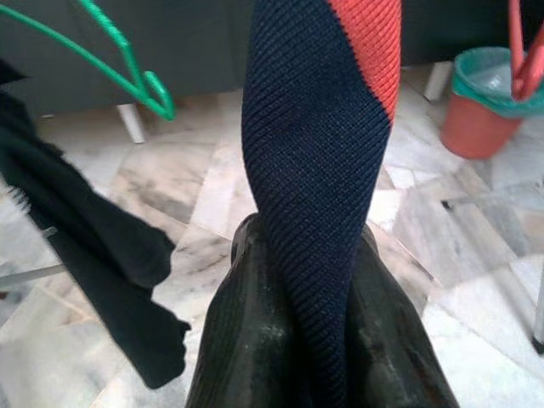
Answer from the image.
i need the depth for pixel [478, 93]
915mm

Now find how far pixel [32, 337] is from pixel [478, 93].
1282mm

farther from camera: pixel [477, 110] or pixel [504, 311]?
Pixel [477, 110]

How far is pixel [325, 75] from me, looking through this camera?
57mm

